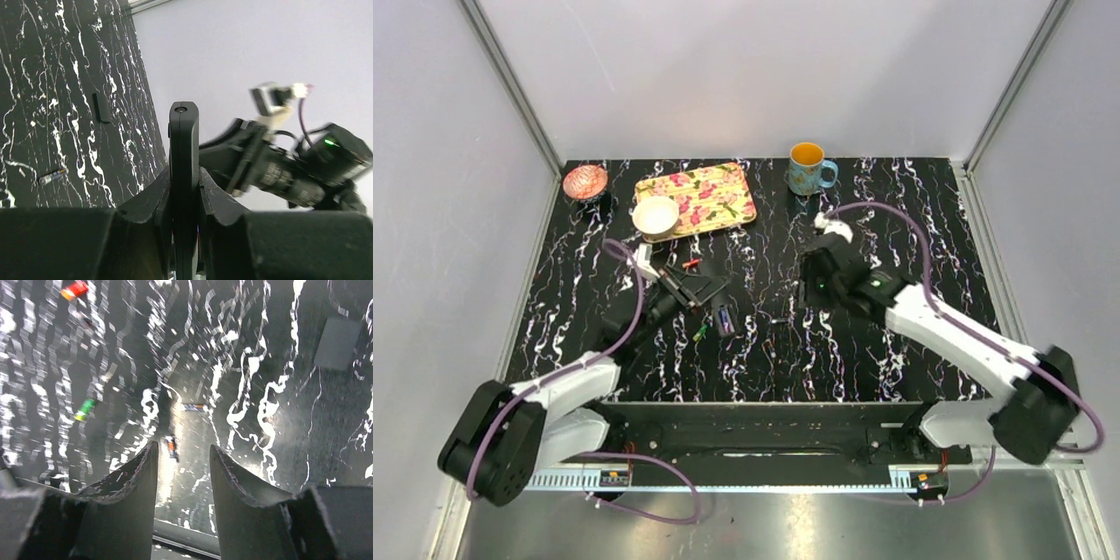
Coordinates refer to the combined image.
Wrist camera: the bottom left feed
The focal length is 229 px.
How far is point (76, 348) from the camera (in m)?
0.37
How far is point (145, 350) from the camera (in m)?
0.34
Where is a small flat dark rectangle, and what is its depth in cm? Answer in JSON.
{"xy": [338, 343], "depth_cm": 26.8}
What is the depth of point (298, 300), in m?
0.28
